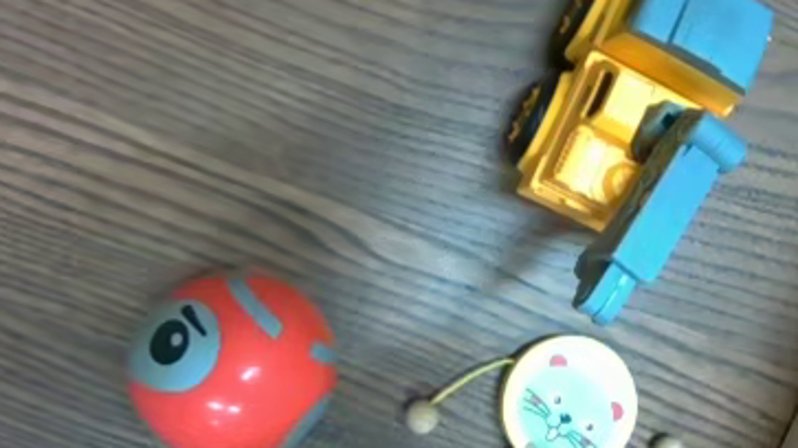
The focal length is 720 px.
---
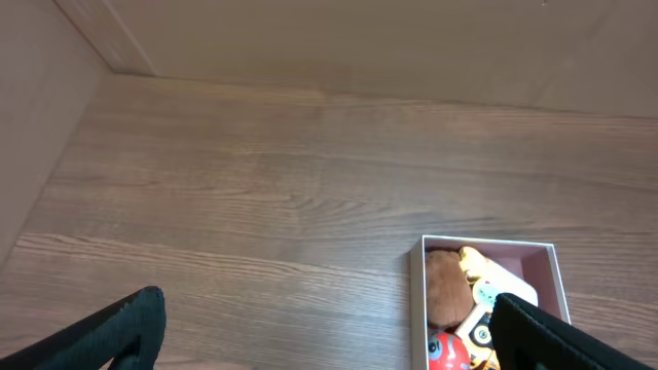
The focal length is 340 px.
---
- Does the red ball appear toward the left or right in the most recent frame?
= right
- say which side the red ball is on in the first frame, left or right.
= left
